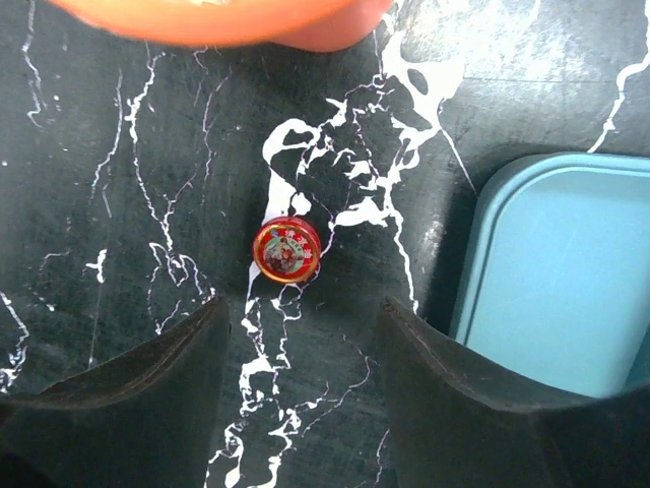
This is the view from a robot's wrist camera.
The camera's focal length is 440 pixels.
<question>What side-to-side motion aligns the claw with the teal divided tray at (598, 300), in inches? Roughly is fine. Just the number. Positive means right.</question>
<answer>4</answer>
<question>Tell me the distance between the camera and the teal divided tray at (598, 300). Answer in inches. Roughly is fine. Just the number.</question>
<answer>7</answer>
